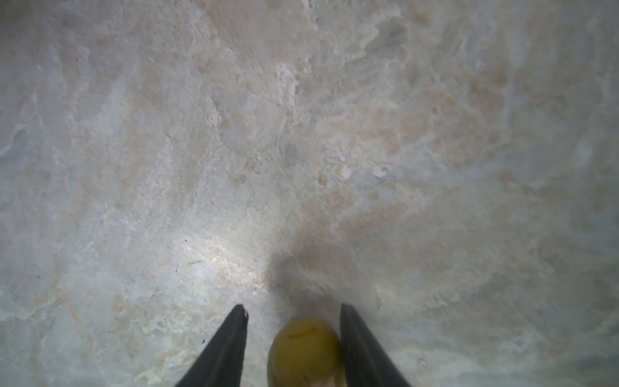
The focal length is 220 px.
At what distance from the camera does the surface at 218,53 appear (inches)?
4

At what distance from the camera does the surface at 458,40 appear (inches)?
4

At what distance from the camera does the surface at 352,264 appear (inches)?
4

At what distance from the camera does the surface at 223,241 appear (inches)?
5

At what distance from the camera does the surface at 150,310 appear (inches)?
5

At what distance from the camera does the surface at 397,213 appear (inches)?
4

